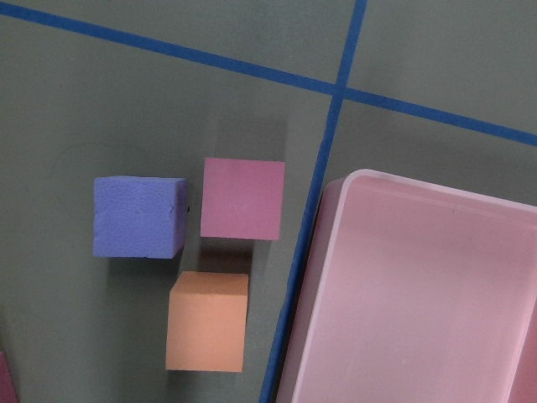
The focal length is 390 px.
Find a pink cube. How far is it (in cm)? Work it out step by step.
Location: (243, 189)
Opposite edges: (203, 196), (281, 201)
Span in pixels = sqrt((281 - 203)**2 + (201 - 196)**2) = 78 px
Physical span ~ 5.8 cm
Distance = focal length * physical span / span in pixels = 390 * 5.8 / 78 = 29.0 cm
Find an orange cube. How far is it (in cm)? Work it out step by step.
Location: (207, 301)
Opposite edges: (204, 370), (209, 273)
Span in pixels = sqrt((209 - 204)**2 + (370 - 273)**2) = 97 px
Physical span ~ 7.9 cm
Distance = focal length * physical span / span in pixels = 390 * 7.9 / 97 = 31.8 cm
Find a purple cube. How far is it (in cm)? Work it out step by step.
Location: (140, 211)
Opposite edges: (138, 256), (140, 177)
Span in pixels = sqrt((140 - 138)**2 + (256 - 177)**2) = 79 px
Physical span ~ 5.8 cm
Distance = focal length * physical span / span in pixels = 390 * 5.8 / 79 = 28.6 cm
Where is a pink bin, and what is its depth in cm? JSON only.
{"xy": [416, 304], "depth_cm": 36.5}
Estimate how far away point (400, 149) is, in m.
0.355
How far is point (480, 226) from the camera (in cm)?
36.3
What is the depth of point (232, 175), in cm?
28.8
